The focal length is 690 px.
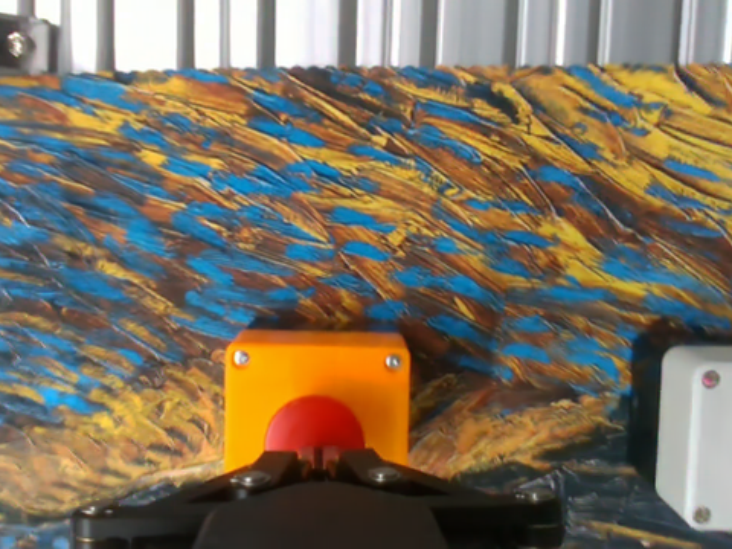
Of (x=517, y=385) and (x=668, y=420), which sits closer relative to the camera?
(x=668, y=420)

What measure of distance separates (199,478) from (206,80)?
0.202 meters

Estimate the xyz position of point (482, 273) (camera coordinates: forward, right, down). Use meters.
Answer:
(0.348, 0.058, 0.000)

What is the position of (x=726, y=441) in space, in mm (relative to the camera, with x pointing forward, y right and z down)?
(289, 146, 68)

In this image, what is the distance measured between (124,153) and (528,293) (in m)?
0.214

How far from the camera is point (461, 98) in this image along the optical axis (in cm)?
33.9

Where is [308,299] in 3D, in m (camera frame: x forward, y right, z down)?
(0.348, -0.029, 0.013)

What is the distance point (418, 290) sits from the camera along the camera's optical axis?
349 millimetres

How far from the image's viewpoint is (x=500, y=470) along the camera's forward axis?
0.359 metres

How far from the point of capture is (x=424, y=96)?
0.338 m

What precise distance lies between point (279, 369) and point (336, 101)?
0.137 meters

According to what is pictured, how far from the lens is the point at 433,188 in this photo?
0.343 metres

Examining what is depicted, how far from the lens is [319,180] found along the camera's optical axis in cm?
34.2

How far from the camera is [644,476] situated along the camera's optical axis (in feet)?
1.167

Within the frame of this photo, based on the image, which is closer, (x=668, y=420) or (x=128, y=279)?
(x=668, y=420)

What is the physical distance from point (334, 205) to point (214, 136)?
0.069 metres

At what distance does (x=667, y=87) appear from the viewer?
339 millimetres

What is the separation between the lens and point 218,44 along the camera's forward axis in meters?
0.335

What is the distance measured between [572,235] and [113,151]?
232 mm

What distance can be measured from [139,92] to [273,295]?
0.120m
